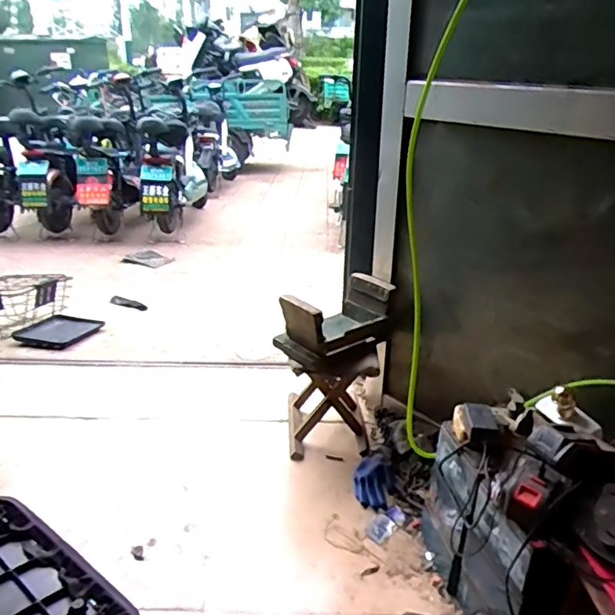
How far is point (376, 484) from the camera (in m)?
1.298
